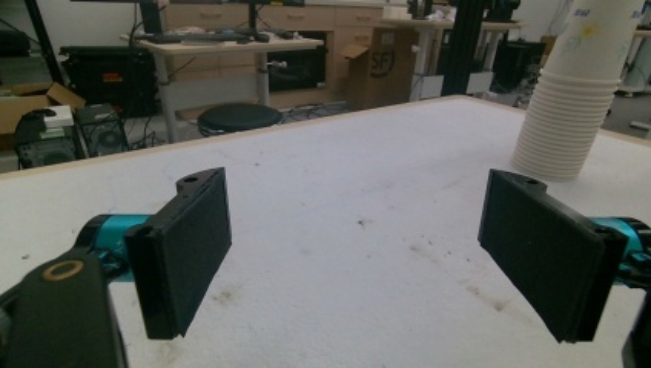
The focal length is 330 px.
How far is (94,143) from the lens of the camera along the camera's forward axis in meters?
1.449

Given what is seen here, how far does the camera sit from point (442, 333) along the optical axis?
0.628ft

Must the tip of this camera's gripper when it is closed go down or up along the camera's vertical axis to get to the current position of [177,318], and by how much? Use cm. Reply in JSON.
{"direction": "down", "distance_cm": 2.2}

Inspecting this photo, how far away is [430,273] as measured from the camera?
23.5 cm

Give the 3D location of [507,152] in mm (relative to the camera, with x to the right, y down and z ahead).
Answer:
(243, -42, 443)

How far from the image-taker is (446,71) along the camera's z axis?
4.928ft

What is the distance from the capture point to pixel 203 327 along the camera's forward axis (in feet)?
0.624

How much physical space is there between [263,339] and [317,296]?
44 millimetres

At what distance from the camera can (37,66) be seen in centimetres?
232.2

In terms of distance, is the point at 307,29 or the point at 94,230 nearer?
the point at 94,230

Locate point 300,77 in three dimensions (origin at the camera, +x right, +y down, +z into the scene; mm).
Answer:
(-218, -909, 2842)

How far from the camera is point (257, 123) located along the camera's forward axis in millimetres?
1186

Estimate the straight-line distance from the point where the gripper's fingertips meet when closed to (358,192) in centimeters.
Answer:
22.2

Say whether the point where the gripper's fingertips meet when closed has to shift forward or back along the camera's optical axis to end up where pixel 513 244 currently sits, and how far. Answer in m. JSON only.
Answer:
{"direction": "back", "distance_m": 0.023}

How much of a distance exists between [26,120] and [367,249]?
65.66 inches

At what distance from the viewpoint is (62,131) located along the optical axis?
1.256 m

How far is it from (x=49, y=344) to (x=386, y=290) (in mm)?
199

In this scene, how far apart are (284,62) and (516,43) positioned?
2.255 meters

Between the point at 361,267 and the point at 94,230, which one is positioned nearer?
the point at 94,230

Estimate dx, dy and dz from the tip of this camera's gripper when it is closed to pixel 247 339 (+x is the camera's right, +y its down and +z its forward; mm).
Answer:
(-53, 79, 70)

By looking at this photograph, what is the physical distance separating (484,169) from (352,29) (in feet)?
9.062

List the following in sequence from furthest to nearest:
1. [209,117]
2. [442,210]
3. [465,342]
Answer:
[209,117] → [442,210] → [465,342]

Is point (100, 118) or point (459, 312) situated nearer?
point (459, 312)

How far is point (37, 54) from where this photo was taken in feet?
7.611

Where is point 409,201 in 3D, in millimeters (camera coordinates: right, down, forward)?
(80, 17, 322)

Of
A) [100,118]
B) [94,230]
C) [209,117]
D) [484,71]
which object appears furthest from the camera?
[484,71]

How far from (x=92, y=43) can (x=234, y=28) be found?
1.458 m
